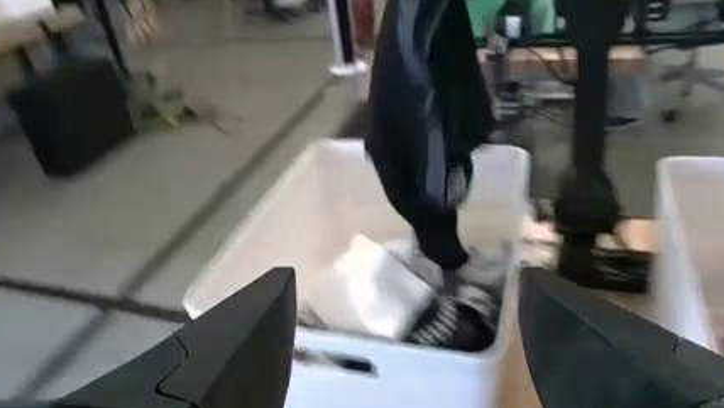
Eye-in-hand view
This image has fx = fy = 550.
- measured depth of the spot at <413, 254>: 63 centimetres.
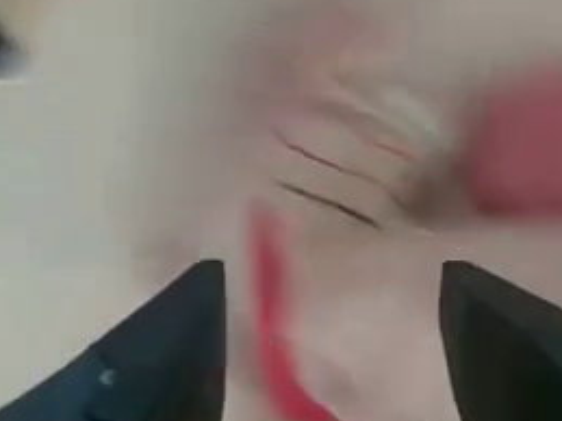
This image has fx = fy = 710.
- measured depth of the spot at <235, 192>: 40 centimetres.
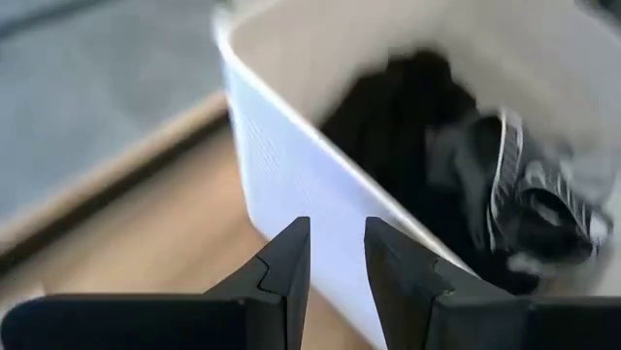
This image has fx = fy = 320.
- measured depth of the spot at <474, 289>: 6 centimetres.
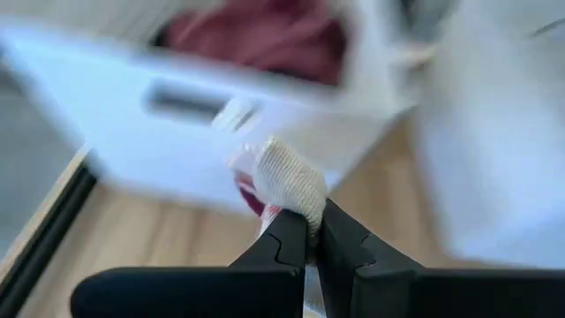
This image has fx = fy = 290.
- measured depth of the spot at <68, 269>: 28 centimetres.
